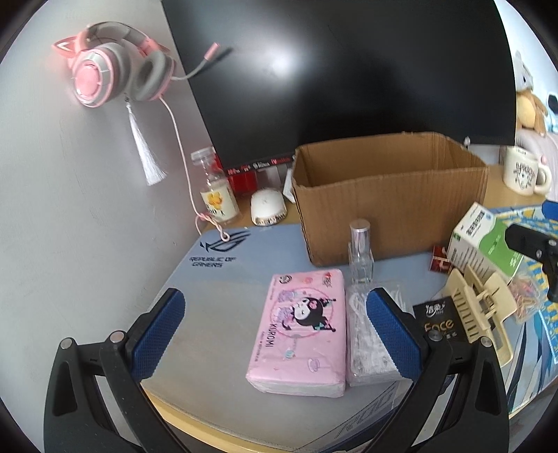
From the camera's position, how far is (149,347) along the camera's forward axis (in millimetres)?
63

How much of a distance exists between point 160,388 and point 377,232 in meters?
0.279

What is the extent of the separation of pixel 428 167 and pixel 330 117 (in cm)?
18.6

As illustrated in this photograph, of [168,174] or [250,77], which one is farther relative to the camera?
[168,174]

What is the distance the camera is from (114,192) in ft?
0.850

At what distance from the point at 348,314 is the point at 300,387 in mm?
71

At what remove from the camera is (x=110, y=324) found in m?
0.225

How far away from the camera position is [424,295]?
172 mm

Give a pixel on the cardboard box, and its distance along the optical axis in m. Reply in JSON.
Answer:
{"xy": [387, 206], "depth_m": 0.180}

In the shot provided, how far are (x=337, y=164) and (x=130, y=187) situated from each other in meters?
0.336

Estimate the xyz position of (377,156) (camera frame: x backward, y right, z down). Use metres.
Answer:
(-0.294, 0.157, -0.110)

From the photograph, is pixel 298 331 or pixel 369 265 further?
pixel 369 265

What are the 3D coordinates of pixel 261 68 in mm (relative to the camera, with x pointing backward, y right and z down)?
(-242, -20, -225)

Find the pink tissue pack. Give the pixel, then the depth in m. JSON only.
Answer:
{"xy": [300, 329], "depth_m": 0.143}

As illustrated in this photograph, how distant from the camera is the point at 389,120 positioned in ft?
0.867

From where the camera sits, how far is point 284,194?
0.403 m

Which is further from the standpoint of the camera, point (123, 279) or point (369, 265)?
point (123, 279)

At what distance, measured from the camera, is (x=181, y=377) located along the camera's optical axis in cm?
16.4

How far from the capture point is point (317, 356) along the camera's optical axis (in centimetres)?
12.1

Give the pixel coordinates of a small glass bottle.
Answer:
(361, 253)
